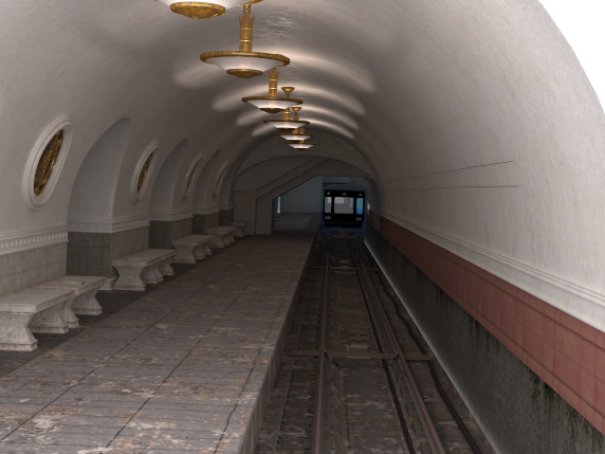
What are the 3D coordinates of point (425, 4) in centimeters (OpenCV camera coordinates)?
(104, -188, 785)

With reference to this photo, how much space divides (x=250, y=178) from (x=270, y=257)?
1101cm

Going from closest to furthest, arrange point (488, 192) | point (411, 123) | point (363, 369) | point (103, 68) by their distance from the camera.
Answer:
1. point (488, 192)
2. point (103, 68)
3. point (411, 123)
4. point (363, 369)

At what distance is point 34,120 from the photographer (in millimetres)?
10646

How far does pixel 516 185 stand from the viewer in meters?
8.82

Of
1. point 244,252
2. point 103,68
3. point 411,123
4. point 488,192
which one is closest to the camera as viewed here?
point 488,192

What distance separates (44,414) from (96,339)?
3.63 meters

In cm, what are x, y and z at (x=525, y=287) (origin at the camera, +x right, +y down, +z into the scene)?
(207, 56, 876)

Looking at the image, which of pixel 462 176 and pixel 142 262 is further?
pixel 142 262

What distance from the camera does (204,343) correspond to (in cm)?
1107

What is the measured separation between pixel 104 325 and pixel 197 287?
4915 mm

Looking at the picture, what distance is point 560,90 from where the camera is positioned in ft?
20.3

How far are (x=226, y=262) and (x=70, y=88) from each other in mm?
11851

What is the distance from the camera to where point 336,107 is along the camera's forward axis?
73.4ft

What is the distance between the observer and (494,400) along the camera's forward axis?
10.9 metres

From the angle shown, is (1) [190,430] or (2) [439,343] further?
(2) [439,343]

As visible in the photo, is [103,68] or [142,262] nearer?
[103,68]

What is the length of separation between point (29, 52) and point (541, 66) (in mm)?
5178

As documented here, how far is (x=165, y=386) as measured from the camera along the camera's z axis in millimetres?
8650

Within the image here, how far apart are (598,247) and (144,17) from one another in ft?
20.2

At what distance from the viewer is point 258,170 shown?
35.4m

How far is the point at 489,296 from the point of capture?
10838mm

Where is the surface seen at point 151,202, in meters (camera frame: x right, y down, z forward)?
(-3.54, -0.58, 22.05)
